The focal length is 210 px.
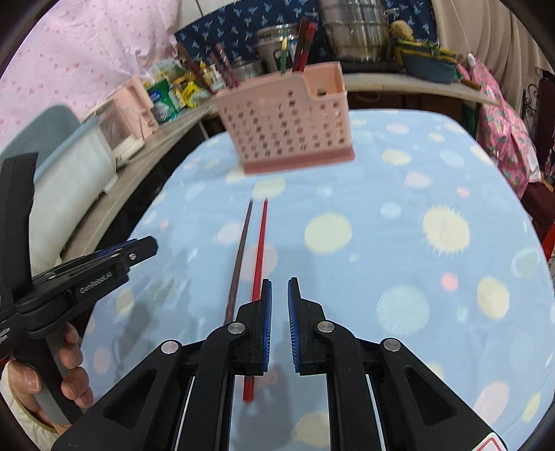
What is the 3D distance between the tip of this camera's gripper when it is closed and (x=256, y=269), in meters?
0.098

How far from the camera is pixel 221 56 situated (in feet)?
0.822

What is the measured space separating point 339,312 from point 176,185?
0.400 metres

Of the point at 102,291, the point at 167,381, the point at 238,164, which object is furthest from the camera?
the point at 238,164

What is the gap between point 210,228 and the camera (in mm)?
290

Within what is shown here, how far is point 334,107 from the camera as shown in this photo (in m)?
0.246

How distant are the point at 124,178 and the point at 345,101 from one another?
19.43 inches

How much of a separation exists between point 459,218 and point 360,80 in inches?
23.12

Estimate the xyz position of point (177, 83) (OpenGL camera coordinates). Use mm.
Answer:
(-525, 774, -822)

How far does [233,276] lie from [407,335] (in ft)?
0.598

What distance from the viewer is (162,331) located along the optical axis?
0.205m

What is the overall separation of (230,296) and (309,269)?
8.5cm

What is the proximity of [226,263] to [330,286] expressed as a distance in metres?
0.120

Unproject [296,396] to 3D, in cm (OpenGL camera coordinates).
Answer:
(1.4, -13.0, -13.6)

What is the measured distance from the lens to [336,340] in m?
0.068

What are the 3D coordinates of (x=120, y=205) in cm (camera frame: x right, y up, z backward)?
(-31.7, 5.5, -34.4)

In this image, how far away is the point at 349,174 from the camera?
281 millimetres

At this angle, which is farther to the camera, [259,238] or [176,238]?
[176,238]

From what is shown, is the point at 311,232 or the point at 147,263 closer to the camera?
the point at 311,232

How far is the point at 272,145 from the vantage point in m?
0.302

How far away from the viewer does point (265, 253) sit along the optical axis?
0.236m

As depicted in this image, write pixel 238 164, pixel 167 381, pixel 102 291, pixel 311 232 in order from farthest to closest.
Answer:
pixel 238 164, pixel 311 232, pixel 102 291, pixel 167 381

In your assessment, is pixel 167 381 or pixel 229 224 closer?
pixel 167 381

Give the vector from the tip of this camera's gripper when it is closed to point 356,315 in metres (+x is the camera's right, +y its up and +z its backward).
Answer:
(0.065, -0.034, -0.037)

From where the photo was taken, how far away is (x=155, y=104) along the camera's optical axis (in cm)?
66.6

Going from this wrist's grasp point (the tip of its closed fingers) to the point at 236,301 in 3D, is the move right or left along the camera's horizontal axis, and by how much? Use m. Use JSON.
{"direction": "left", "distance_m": 0.044}

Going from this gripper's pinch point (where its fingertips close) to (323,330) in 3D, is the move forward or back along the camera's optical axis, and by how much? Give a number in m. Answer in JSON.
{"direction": "back", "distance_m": 0.056}
